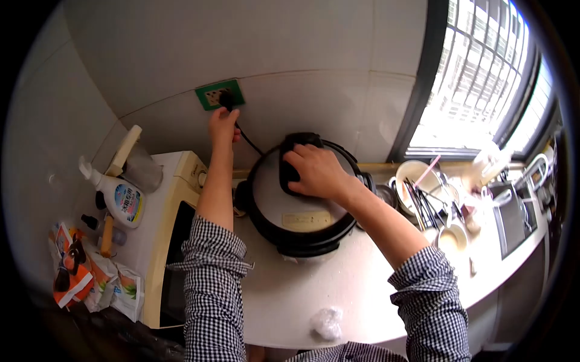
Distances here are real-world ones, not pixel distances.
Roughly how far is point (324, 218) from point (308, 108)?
1.123ft

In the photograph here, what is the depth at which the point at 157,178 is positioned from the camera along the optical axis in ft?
1.219

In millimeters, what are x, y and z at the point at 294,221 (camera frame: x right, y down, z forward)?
(20, 87, 335)

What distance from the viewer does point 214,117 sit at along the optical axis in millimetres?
383

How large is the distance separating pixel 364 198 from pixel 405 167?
41.3 cm

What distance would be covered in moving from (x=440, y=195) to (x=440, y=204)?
48 millimetres

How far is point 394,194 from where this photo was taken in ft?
1.723

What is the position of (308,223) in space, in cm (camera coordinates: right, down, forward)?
(4.5, 9.0, 32.8)

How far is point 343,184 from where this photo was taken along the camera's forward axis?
0.954 ft

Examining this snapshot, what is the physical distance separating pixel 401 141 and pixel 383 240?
392 millimetres

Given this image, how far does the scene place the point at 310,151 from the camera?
1.068 ft

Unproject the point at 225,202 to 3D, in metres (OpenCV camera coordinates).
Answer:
(-0.095, 0.047, 0.290)

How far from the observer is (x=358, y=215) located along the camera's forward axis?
0.267 m

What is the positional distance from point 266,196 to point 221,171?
0.109 m

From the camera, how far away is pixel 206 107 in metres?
0.421

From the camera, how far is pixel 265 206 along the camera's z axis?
36.1 cm

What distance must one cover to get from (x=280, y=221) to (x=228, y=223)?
99 millimetres

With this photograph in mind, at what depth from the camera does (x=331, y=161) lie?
31.3 cm
